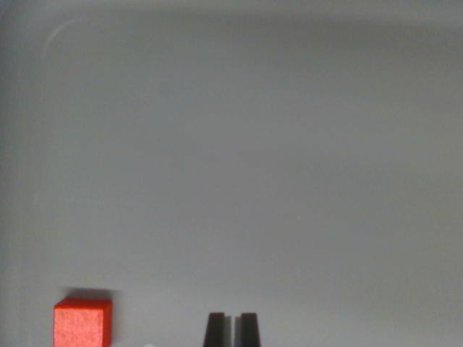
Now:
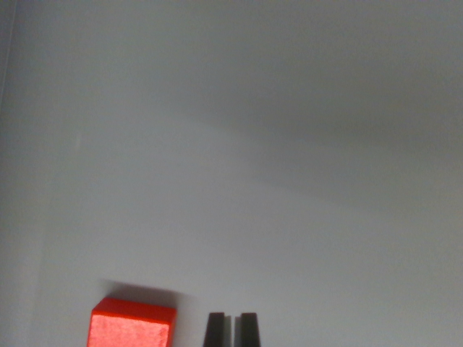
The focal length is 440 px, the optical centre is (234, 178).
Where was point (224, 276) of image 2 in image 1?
[140, 275]
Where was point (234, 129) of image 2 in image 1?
[135, 179]
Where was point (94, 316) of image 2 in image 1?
[55, 310]
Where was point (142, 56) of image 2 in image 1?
[71, 140]
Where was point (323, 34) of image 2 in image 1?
[183, 114]
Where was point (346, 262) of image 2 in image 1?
[217, 257]
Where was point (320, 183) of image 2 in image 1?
[194, 208]
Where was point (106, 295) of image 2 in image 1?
[64, 296]
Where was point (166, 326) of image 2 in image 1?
[101, 310]
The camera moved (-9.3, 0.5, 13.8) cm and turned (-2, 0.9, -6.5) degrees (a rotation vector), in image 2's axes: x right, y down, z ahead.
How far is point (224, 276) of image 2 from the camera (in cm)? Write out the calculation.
Same point in image 1: (140, 275)
Lens distortion: small
With the camera's turn undone = (140, 275) rotated by (2, -0.9, 6.5) degrees = (124, 248)
Parallax in x = 124 - 224 = -100 px
Pixels from centre = 124 - 234 = -110 px
Depth = (focal length × move right - pixels from centre × move ahead) / parallax = (440 × (-9.3) - (-110) × 13.8) / (-100) = (-4092 - (-1518)) / (-100) = -2574 / (-100) = 25.7 cm
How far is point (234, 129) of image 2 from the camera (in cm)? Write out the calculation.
Same point in image 1: (135, 179)
Lens distortion: small
With the camera's turn undone = (135, 179) rotated by (2, -0.9, 6.5) degrees = (129, 152)
Parallax in x = 129 - 234 = -105 px
Pixels from centre = 129 - 234 = -105 px
Depth = (focal length × move right - pixels from centre × move ahead) / parallax = (440 × (-9.3) - (-105) × 13.8) / (-105) = (-4092 - (-1449)) / (-105) = -2643 / (-105) = 25.2 cm
